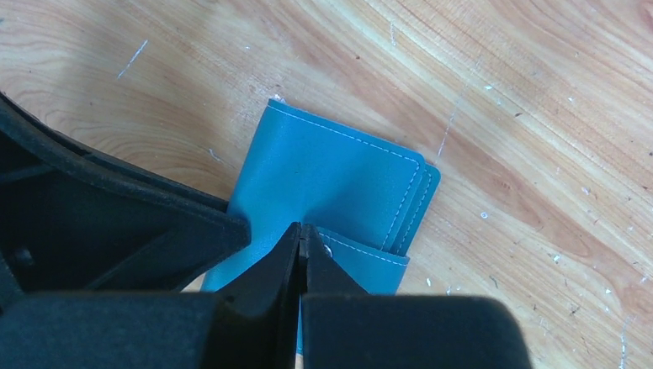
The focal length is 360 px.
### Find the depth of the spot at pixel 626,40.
6.0 inches

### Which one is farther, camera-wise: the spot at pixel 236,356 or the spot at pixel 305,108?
the spot at pixel 305,108

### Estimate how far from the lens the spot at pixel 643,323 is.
6.8 inches

